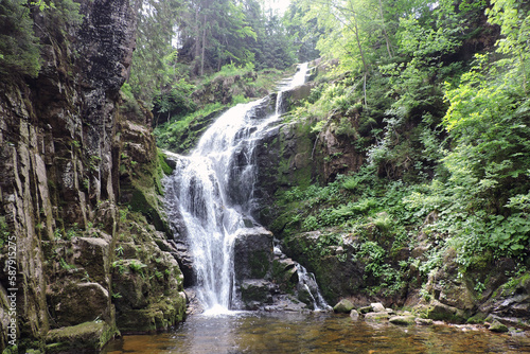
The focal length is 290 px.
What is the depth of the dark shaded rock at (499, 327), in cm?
538.3
